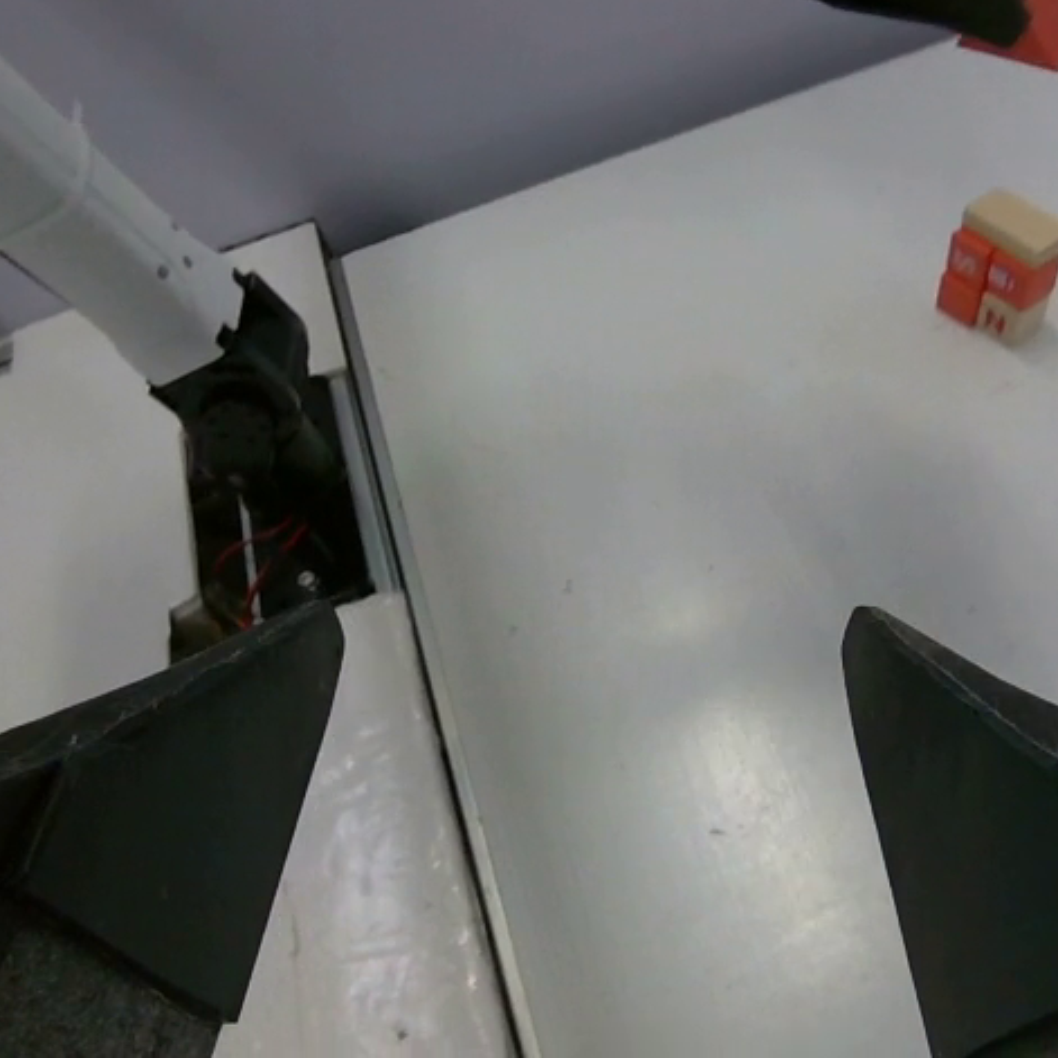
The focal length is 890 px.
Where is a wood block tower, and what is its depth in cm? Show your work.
Pixel: (1009, 248)
Opposite edges: (975, 326), (1032, 206)
Span in pixels = sqrt((1032 - 975)**2 + (326 - 206)**2) = 133 px
Actual span ~ 8.0 cm
Depth = focal length * actual span / span in pixels = 890 * 8.0 / 133 = 53.5 cm
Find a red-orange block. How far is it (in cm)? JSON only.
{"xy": [1047, 37], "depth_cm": 32.1}
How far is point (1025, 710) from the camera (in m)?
0.097
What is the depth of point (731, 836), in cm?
42.1
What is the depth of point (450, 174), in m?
0.766
